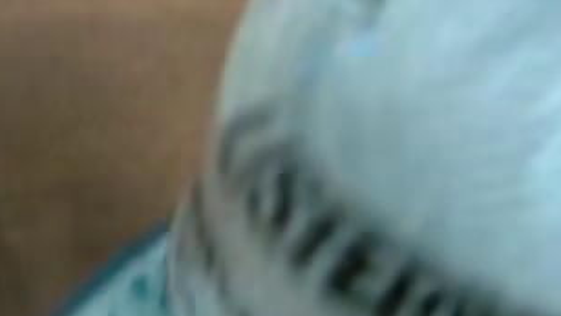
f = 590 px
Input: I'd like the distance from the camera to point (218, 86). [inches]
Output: Maybe 9.2 in.
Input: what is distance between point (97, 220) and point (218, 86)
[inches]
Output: Roughly 2.8 in.
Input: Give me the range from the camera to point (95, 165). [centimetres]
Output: It's 20.7 cm away.
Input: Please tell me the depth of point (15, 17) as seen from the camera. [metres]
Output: The camera is 0.226 m from point (15, 17).
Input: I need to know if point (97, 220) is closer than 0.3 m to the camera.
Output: Yes
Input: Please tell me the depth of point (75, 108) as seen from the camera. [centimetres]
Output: 21.5 cm from the camera.
